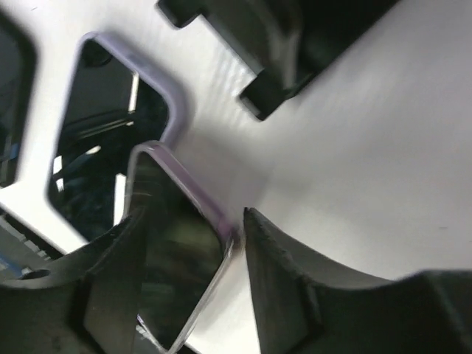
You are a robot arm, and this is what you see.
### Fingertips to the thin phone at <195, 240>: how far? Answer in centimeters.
1.9

